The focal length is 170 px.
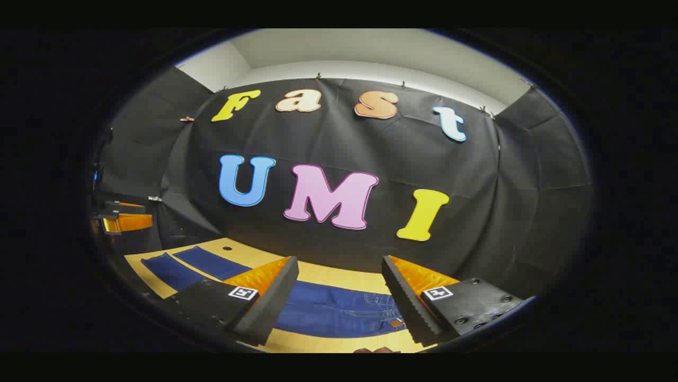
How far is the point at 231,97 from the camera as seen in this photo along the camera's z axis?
2.049ft

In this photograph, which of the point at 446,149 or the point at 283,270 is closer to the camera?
the point at 283,270

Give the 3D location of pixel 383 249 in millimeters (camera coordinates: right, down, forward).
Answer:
(187, 264, 673)

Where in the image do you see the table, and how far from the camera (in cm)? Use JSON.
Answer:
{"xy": [328, 273], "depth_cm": 70.9}

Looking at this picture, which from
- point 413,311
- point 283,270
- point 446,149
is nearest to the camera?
point 413,311

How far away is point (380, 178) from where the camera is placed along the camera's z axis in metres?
0.64

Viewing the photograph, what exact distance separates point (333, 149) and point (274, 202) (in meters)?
0.34

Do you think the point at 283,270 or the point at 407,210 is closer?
the point at 283,270

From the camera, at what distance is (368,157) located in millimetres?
631

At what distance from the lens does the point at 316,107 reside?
63.3cm

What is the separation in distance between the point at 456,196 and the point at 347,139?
0.54 m

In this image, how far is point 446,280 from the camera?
0.08 metres

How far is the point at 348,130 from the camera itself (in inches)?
24.68

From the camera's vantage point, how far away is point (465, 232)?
635 mm

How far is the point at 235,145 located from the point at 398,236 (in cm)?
86.3

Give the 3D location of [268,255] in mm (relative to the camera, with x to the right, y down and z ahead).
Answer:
(-357, 346, 745)

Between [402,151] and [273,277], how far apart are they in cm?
64.9

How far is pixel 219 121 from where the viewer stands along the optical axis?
2.061 ft
